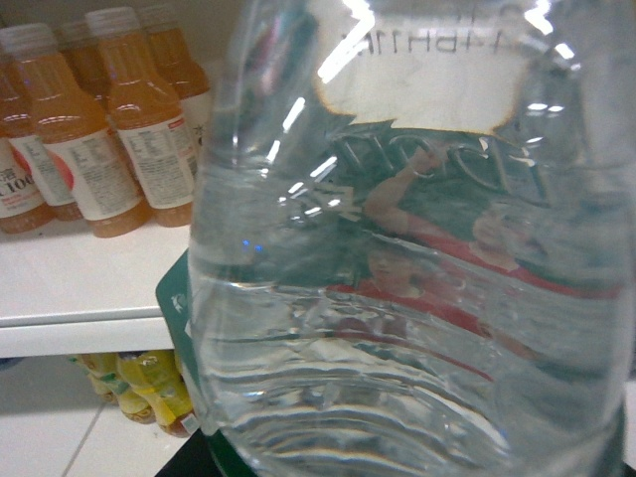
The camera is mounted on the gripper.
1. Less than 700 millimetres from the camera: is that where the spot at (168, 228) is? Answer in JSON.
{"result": true}
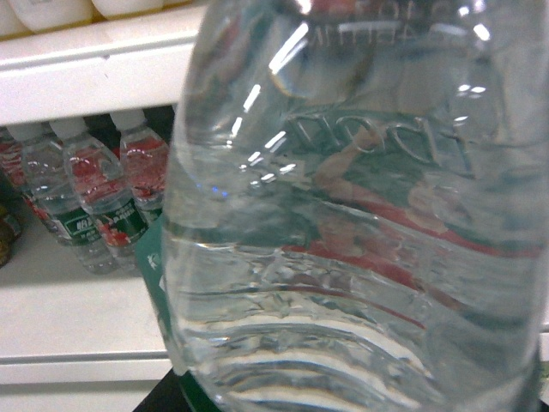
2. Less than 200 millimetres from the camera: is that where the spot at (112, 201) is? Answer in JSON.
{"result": false}
